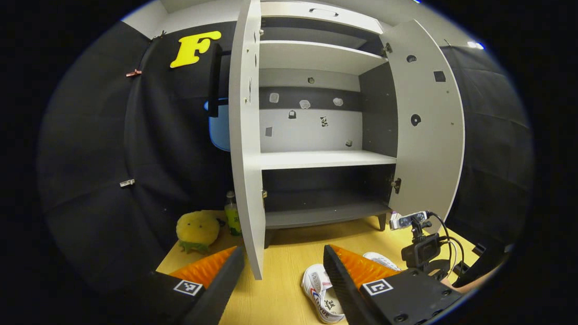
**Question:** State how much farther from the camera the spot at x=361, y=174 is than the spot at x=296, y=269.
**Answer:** 0.348 metres.

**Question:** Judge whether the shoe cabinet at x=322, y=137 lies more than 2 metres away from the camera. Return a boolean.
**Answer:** False

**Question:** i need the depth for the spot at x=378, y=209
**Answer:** 0.516 metres.

